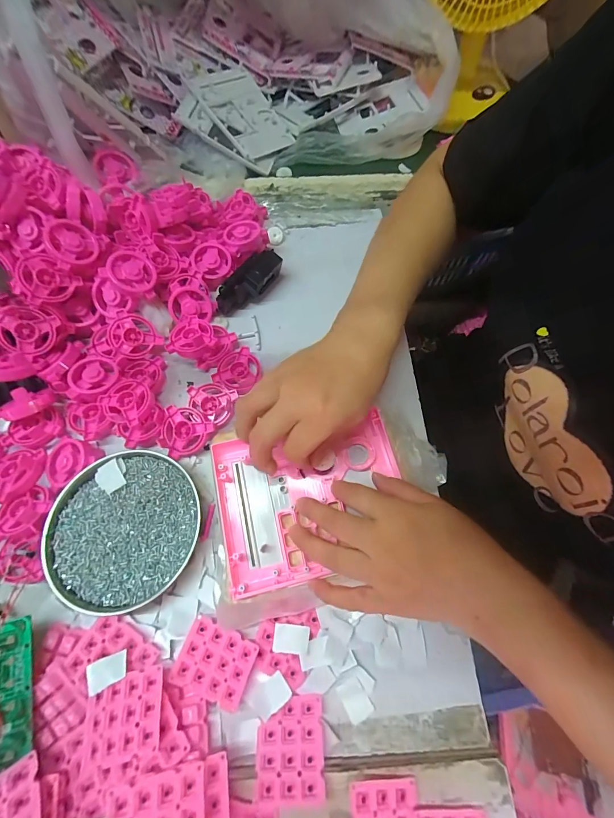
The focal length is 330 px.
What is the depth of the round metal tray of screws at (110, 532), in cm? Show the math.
Edge pixels: (121, 451), (120, 614)
True size ≈ 15.1 cm
Size in pixels = √((121 − 120)² + (614 − 451)²) = 163 px
Depth = focal length × true size / size in pixels = 330 × 15.1 / 163 = 30.6 cm
